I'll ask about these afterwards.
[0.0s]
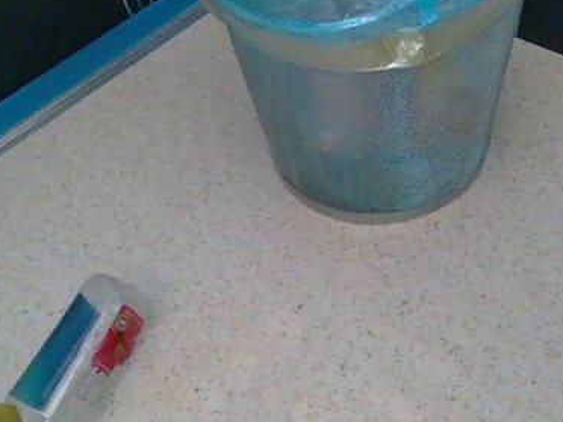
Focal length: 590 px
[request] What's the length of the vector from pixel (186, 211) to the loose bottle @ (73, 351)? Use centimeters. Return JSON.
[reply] {"estimate_cm": 18.1}
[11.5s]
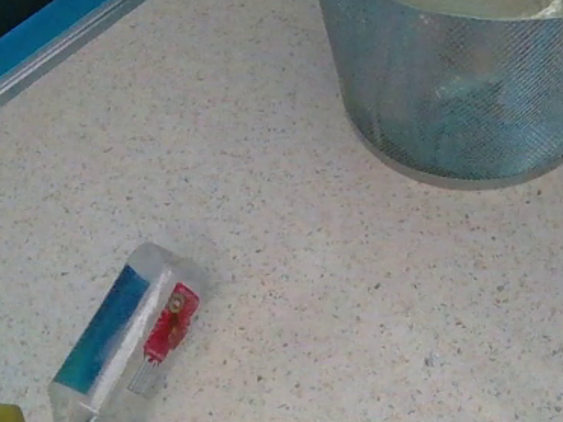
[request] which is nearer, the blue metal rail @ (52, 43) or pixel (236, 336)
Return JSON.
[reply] {"estimate": "pixel (236, 336)"}
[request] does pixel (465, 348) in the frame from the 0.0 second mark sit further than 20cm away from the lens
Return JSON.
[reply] {"estimate": true}
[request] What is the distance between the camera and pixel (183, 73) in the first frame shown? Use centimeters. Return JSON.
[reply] {"estimate_cm": 70.8}
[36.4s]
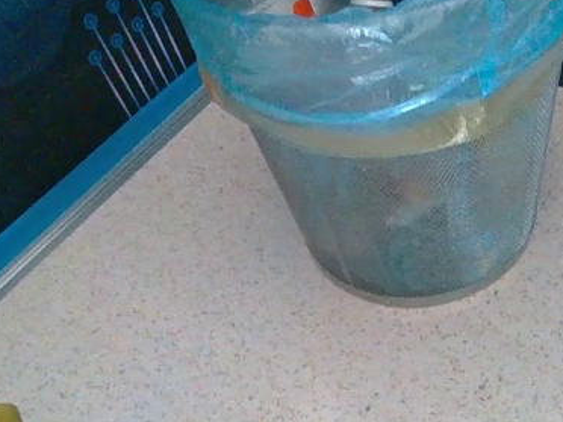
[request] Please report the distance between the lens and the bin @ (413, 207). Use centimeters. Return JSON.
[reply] {"estimate_cm": 39.0}
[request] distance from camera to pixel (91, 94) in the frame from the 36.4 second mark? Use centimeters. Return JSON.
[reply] {"estimate_cm": 75.1}
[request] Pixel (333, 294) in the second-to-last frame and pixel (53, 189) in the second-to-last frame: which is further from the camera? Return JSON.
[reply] {"estimate": "pixel (53, 189) in the second-to-last frame"}
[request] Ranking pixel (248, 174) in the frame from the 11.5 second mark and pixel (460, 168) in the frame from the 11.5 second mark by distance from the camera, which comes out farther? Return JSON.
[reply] {"estimate": "pixel (248, 174) in the frame from the 11.5 second mark"}
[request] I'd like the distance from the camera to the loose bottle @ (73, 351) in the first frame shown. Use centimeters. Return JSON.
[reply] {"estimate_cm": 44.0}
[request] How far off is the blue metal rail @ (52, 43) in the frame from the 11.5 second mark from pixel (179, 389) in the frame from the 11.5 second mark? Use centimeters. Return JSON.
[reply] {"estimate_cm": 40.9}
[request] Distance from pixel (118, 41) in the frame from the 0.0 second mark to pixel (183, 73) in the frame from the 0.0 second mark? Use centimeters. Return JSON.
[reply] {"estimate_cm": 14.2}
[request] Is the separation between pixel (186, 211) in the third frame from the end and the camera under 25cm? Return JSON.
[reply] {"estimate": false}
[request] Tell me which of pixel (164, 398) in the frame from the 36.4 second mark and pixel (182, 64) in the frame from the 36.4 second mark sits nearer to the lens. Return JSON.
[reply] {"estimate": "pixel (164, 398) in the frame from the 36.4 second mark"}
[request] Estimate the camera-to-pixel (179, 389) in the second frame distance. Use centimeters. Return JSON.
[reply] {"estimate_cm": 41.3}
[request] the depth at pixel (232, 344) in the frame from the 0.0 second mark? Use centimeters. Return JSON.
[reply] {"estimate_cm": 47.9}
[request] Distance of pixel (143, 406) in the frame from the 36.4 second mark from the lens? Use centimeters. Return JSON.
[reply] {"estimate_cm": 49.4}
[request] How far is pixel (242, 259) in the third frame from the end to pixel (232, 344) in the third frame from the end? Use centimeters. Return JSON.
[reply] {"estimate_cm": 8.1}
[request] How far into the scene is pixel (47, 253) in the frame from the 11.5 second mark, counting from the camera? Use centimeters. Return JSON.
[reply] {"estimate_cm": 49.0}
